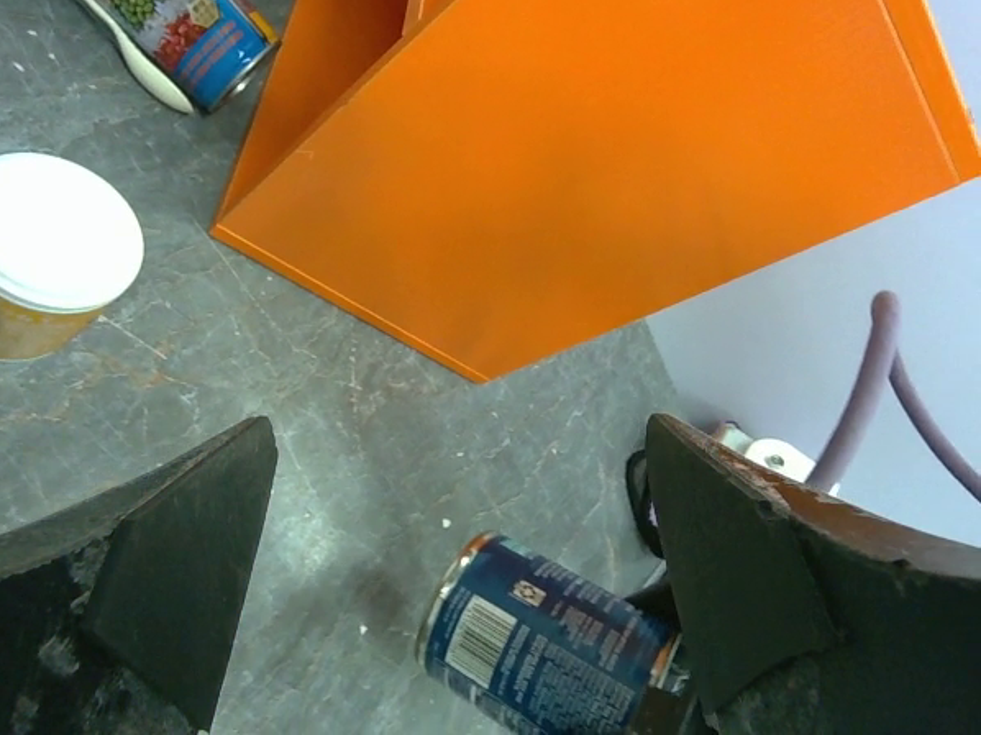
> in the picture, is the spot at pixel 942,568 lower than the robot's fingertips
Yes.
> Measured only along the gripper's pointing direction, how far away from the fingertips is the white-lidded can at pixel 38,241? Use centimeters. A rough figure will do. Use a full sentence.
The fingertips would come level with the white-lidded can at pixel 38,241 after a forward move of 10 cm.
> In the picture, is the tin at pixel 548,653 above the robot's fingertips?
No.
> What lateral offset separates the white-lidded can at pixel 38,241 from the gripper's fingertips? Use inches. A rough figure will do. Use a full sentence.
Relative to the jaws, the side-to-side position of the white-lidded can at pixel 38,241 is 6 in left.
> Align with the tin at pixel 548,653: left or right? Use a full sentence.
Horizontally, the tin at pixel 548,653 is offset from the gripper to the right.
